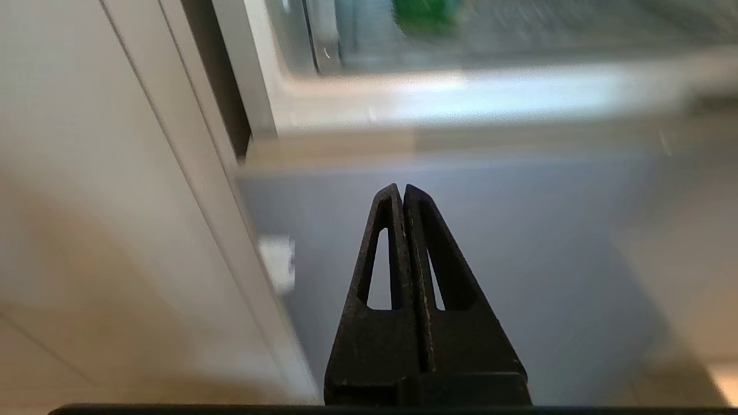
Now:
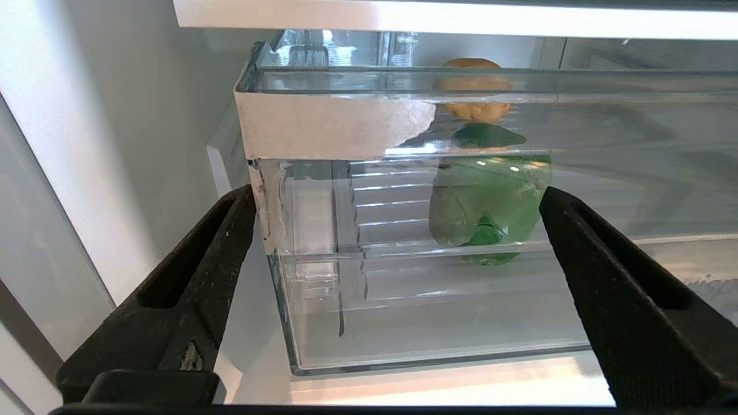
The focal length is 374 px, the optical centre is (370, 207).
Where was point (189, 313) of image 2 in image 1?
on the gripper
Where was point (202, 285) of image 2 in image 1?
on the gripper
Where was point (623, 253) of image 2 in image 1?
on the gripper
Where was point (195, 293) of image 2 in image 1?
on the gripper
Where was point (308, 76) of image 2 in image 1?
out of view
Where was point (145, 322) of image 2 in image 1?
on the gripper
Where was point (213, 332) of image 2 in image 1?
on the gripper
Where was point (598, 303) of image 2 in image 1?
on the gripper
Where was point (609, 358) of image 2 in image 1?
on the gripper
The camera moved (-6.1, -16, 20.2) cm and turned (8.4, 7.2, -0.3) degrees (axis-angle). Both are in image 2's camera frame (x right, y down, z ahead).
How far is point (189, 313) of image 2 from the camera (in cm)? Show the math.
Match in image 1: it moves with the camera, so can't triangulate
Depth ≈ 7.6 cm
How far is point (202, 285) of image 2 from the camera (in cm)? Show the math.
Match in image 1: it moves with the camera, so can't triangulate
Depth ≈ 8.1 cm
